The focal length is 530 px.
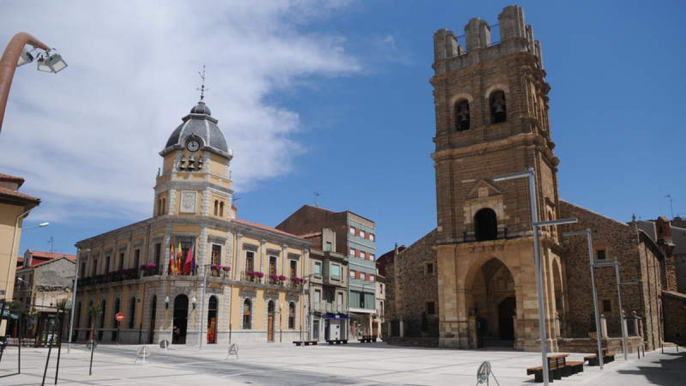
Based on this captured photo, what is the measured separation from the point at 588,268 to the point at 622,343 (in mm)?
8813

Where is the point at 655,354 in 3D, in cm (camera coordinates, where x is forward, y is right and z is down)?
(3022, 1791, 923)

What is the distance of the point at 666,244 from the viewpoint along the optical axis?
162 ft

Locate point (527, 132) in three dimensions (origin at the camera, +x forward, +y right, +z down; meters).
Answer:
(34.75, 12.13, -3.99)

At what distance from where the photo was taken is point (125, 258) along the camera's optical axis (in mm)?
44562

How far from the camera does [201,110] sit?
143ft

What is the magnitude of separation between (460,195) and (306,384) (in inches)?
968

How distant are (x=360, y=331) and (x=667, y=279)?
30561 mm

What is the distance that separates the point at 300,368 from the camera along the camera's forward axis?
19484 millimetres

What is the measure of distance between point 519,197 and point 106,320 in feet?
114

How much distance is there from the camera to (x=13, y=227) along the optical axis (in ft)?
66.1

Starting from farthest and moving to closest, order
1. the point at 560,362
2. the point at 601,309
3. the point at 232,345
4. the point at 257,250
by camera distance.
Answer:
1. the point at 257,250
2. the point at 601,309
3. the point at 232,345
4. the point at 560,362

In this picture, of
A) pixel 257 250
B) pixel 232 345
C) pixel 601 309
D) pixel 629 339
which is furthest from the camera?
pixel 257 250

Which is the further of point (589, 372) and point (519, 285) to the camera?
point (519, 285)

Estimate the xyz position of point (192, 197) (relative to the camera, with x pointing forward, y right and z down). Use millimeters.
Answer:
(39875, -11332, 345)

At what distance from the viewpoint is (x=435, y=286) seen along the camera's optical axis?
4044 cm

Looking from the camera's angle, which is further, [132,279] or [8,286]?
[132,279]

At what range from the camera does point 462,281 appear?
113 ft

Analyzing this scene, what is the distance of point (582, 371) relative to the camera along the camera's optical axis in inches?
732

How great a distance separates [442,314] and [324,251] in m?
19.4

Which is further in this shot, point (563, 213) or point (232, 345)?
point (563, 213)

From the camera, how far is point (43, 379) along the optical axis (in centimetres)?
1365

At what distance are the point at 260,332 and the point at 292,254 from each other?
7.94 metres
